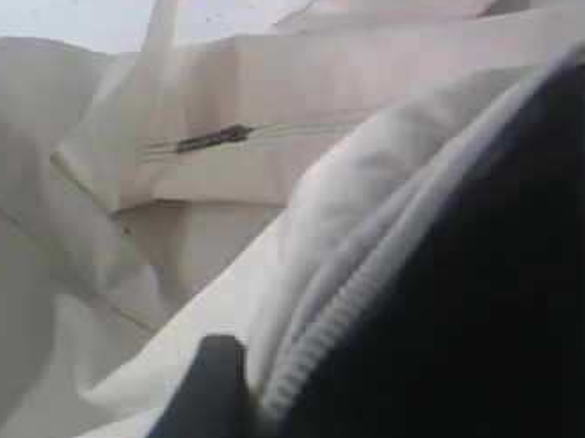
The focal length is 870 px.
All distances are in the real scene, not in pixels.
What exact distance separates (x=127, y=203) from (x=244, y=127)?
0.225 ft

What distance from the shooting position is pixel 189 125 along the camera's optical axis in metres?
0.430

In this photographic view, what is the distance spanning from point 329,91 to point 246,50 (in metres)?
0.050

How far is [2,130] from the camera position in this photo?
35.8cm

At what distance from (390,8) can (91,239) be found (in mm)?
192

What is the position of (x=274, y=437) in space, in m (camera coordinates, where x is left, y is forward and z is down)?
(0.002, 0.094, 0.023)

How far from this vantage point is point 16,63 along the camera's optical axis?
0.397 m

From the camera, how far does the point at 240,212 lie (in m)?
0.421

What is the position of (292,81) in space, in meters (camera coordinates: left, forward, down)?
(0.000, 0.428, -0.068)

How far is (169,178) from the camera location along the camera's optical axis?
1.390ft

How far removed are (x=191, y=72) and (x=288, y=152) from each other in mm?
69

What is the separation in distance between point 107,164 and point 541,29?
210 mm

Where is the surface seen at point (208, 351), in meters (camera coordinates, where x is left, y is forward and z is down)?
(0.011, 0.112, 0.017)

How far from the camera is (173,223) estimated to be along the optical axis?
428mm

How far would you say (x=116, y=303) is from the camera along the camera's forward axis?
397 millimetres

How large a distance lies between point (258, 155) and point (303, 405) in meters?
0.325

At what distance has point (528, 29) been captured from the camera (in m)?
0.408

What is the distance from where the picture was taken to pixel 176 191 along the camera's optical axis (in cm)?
42.3
